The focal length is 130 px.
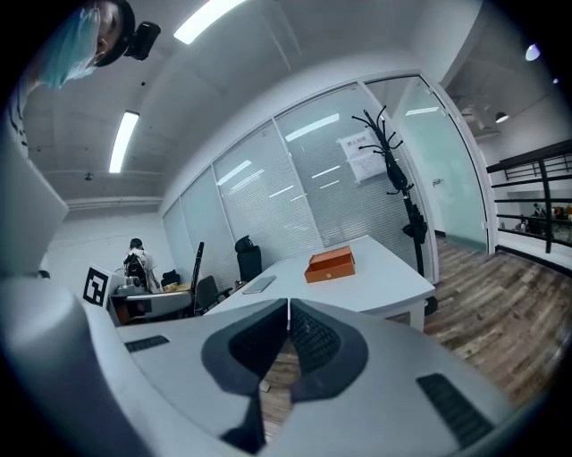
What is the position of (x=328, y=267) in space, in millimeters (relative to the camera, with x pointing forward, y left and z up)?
(728, -229, -209)

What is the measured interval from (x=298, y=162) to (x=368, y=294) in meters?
1.363

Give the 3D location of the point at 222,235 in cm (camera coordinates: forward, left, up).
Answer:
(184.5, 93.3, -7.2)

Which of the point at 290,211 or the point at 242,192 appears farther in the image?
the point at 242,192

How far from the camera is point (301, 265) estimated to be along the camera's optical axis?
41.12 inches

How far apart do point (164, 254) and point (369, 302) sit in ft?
12.466

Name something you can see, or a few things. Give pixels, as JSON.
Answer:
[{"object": "box", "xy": [331, 265]}]

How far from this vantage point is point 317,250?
4.420 feet

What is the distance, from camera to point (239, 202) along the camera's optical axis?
1678 mm

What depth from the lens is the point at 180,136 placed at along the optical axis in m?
2.049

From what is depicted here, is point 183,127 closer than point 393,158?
No

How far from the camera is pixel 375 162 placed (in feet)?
3.524

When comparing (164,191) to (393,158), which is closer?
(393,158)

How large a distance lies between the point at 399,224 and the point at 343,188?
645mm

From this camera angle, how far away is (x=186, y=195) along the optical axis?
212.8cm

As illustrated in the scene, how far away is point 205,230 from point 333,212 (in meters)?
1.934

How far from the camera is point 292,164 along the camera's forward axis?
1.367 m

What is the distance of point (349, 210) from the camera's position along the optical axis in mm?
1239
